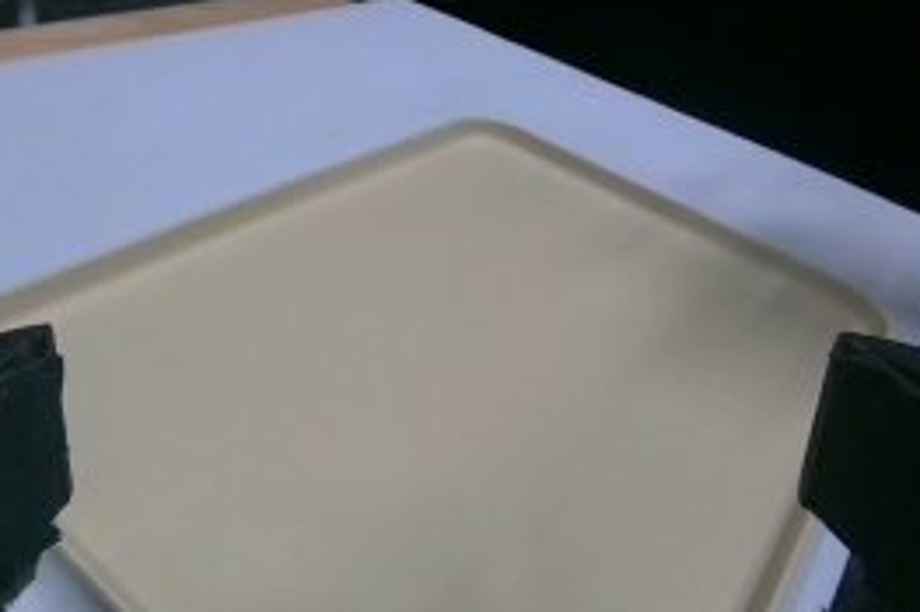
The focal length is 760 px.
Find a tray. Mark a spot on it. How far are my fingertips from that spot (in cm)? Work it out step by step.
Where the fingertips would meet: at (428, 379), depth ≈ 11.4 cm
Tray: at (442, 386), depth ≈ 29.5 cm
Ahead = object depth − fingertip depth = 29.5 − 11.4 = 18.1 cm
Right of the fingertips ≈ 2.1 cm
Down from the fingertips ≈ 1.5 cm
Straight-line distance = √(ahead² + right² + down²) = √(18.1² + 2.1² + 1.5²) = 18.3 cm
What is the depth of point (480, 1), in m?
1.134
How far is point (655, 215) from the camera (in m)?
0.444
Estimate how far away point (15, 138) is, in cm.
39.1
